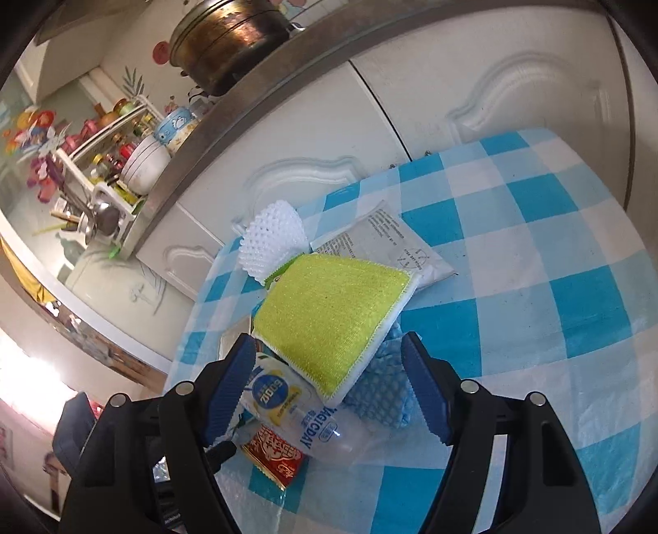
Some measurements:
Is it more than 5 cm from the camera to point (336, 449)? Answer yes or no.
yes
From the camera's viewpoint, is point (337, 486) closer in than point (300, 469)? Answer yes or no.
yes
What depth would a depth sensor at the camera report for point (146, 256) (centimeters)? A rough figure will do. Digits only.
64
Now determine: point (446, 140) or point (424, 261), which is farther from the camera?
point (446, 140)
Find the depth of point (246, 149). In centimeters, please. A rough figure will do. Digits only.
32
distance from point (300, 469) to point (146, 256) (centimeters)? A rough figure will do. Digits only.
77
Q: distance between point (446, 140) and point (246, 149) (centimeters)? A rough figure will do. Digits only.
28
